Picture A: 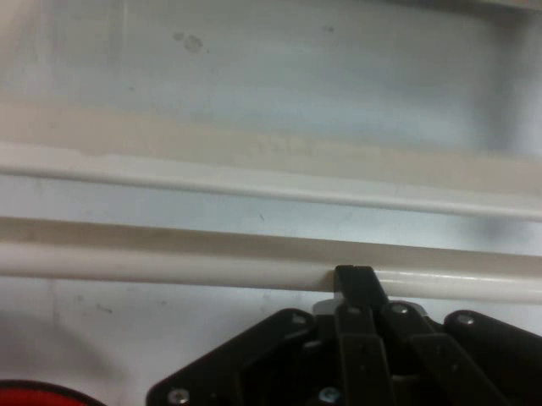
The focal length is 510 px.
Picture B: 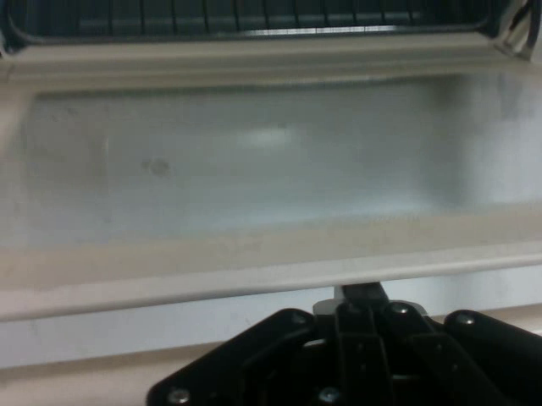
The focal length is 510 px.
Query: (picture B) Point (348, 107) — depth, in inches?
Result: around 16.9 inches
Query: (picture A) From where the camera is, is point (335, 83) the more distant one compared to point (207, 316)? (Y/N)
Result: Y
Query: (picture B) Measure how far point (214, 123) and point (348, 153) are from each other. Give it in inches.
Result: around 4.4 inches
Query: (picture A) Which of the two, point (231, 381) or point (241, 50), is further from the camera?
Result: point (241, 50)
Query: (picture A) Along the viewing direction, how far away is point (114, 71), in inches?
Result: around 13.4 inches
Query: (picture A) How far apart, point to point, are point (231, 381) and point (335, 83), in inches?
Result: around 11.7 inches
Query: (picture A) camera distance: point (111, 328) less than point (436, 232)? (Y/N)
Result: Y
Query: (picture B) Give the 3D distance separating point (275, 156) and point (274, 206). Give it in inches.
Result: around 1.7 inches
